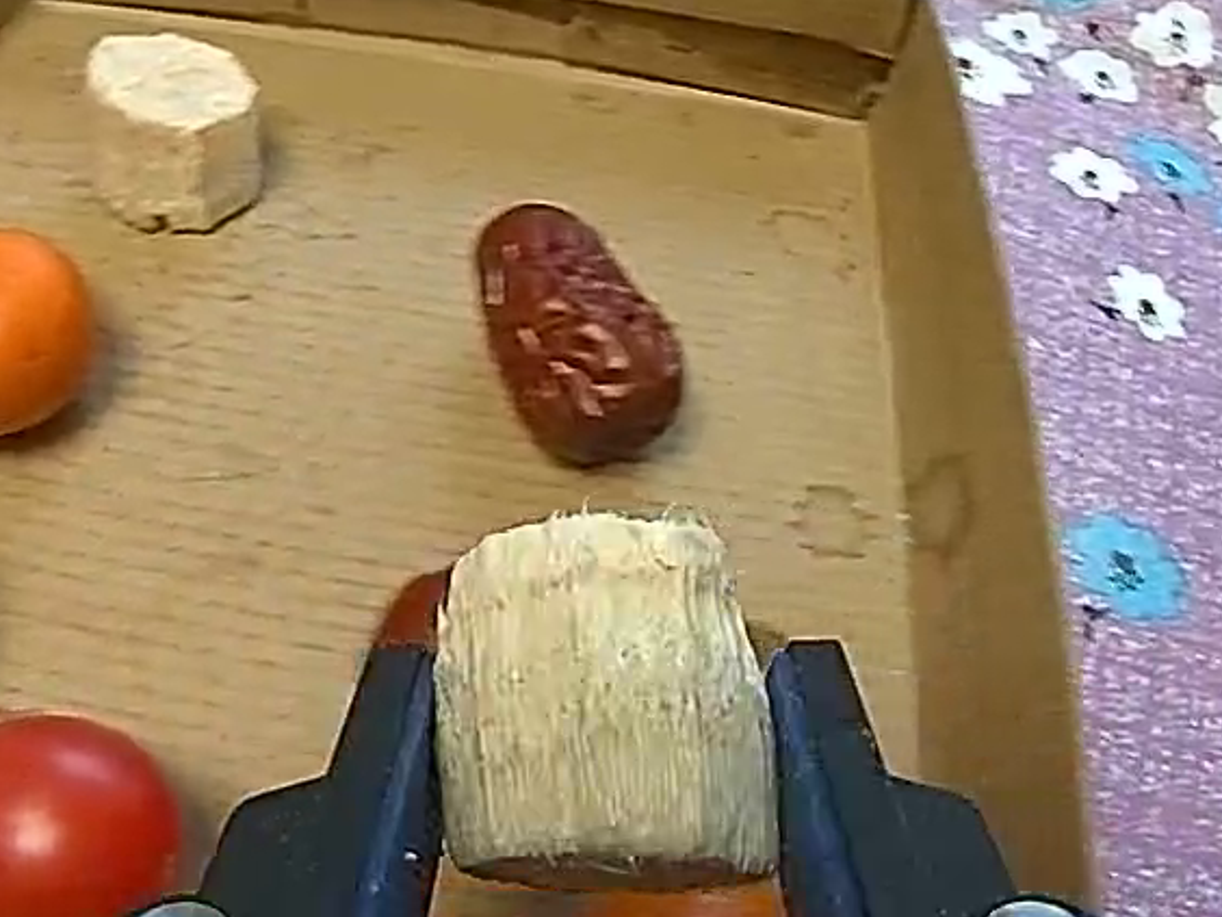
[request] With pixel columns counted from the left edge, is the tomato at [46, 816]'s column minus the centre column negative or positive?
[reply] negative
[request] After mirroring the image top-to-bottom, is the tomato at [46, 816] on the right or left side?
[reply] left
